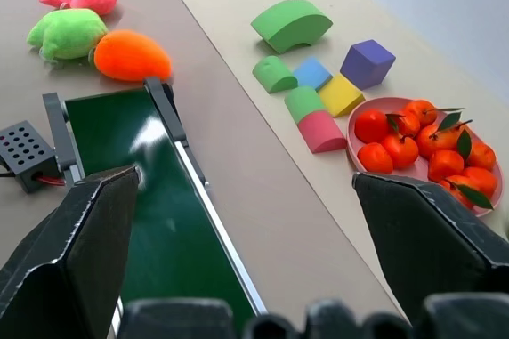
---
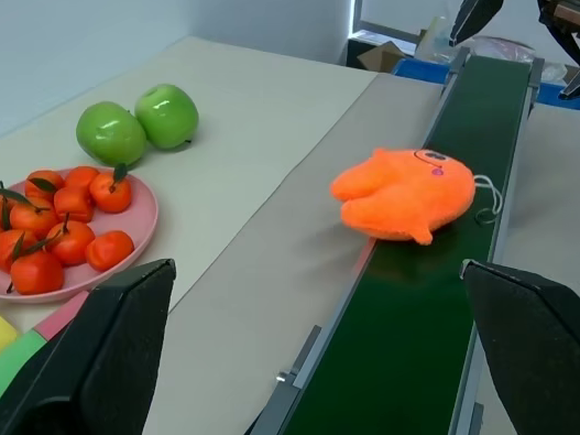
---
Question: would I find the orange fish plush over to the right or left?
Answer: right

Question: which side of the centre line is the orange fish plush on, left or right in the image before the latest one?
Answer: left

